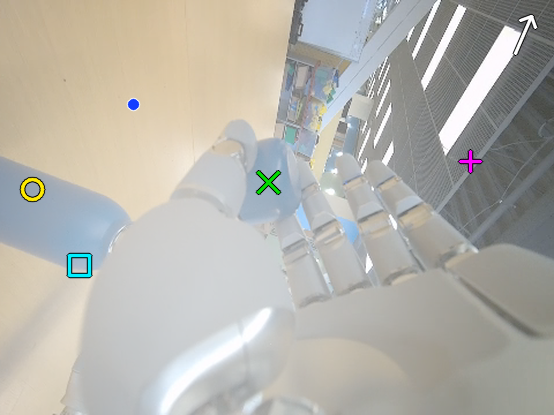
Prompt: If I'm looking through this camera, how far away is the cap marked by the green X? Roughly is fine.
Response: 126 mm.

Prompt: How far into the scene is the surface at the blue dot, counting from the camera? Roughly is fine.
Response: 490 mm.

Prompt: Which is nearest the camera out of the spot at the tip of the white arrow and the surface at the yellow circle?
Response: The surface at the yellow circle.

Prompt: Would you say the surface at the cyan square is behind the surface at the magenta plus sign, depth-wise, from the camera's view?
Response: No.

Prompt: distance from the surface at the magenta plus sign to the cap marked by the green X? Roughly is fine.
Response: 3196 mm.

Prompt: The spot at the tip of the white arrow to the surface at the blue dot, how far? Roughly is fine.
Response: 3463 mm.

